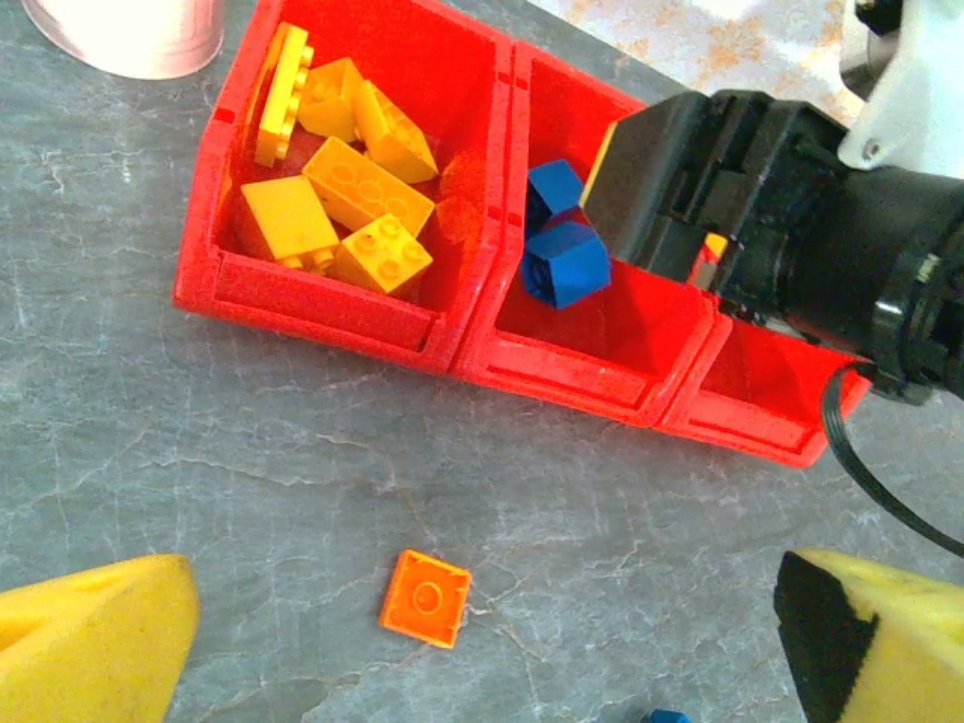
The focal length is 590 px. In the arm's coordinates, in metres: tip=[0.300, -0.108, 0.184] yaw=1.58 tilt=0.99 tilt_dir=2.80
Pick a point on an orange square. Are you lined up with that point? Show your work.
Orange square: at (425, 598)
Spot straight below the gripper: (281, 622)
Error right in the picture: about 0.057 m
Error up in the picture: about 0.009 m
Picture right, in the arm's axes = (cos(yaw), sin(yaw)) = (cos(1.58), sin(1.58)) = (-0.009, 1.000)
Picture up, in the arm's axes = (-sin(yaw), cos(yaw)) = (-1.000, -0.009)
Move = error right * picture right + error up * picture up = 0.057 * (-0.009, 1.000) + 0.009 * (-1.000, -0.009) = (-0.010, 0.057) m
New position = tip + move = (0.300, -0.108) + (-0.010, 0.057) = (0.290, -0.051) m
Distance to move = sqrt((-0.010)^2 + 0.057^2) = 0.058 m
Lined up (within 0.02 m)? 0.058 >= 0.02, so no
